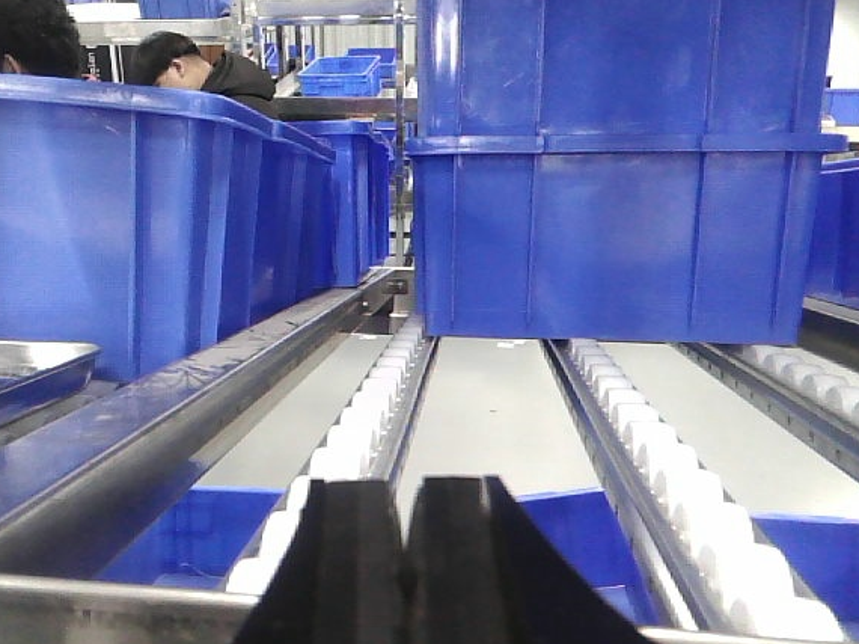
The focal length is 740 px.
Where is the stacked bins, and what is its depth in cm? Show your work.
Location: (618, 171)
Endpoints: (413, 165), (820, 165)
Size in pixels = 820 - 413 = 407 px
Actual size: about 32.1 cm
Depth = focal length * actual size / size in pixels = 740 * 32.1 / 407 = 58.4 cm
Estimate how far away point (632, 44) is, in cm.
59.0
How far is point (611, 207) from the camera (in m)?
0.613
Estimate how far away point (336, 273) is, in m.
0.924
